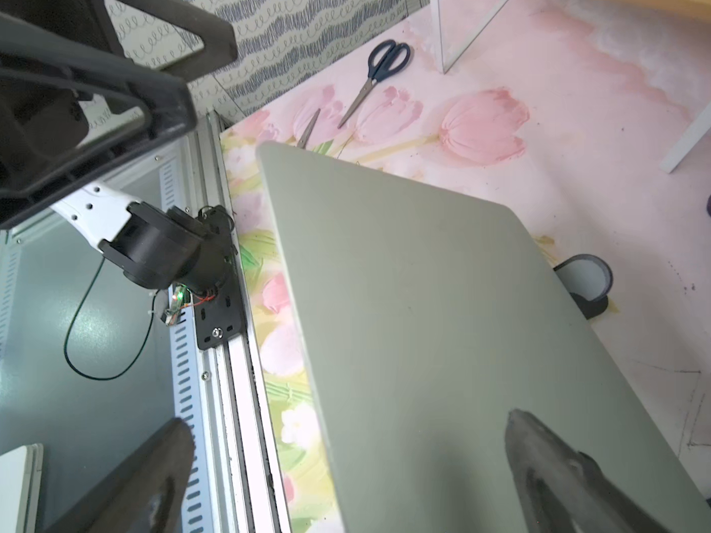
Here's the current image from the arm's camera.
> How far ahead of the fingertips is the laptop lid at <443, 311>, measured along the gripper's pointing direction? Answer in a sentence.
Ignoring sideways offset, the laptop lid at <443, 311> is ahead of the fingertips along the gripper's pointing direction by 2.1 in.
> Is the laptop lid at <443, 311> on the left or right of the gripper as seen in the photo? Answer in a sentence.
With the gripper as reference, the laptop lid at <443, 311> sits to the right.
